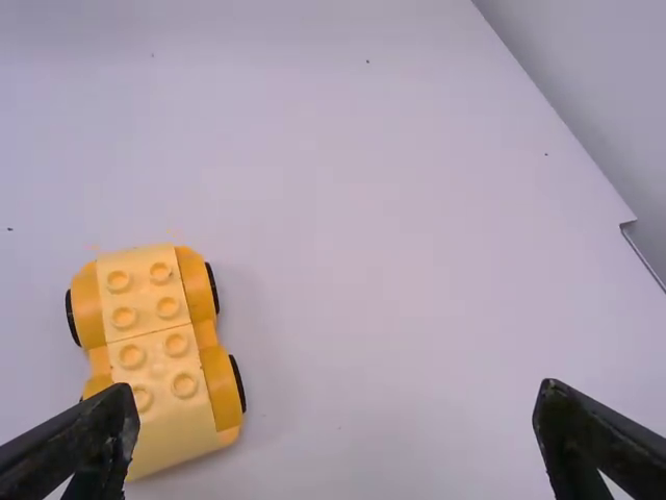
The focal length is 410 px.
what is distance of the surface at (211, 350) to the camera
Measure in metres.
Answer: 0.171 metres
what is distance of the surface at (18, 21) to the camera
Measure in metres.
Answer: 0.269 metres
what is distance of the surface at (3, 355) to the camera
Measure in metres.
Answer: 0.175 metres
what is distance of the surface at (572, 373) to the camera
Measure in metres.
Answer: 0.247 metres
what is distance of the surface at (600, 202) to the camera
Measure in metres.
Answer: 0.339 metres
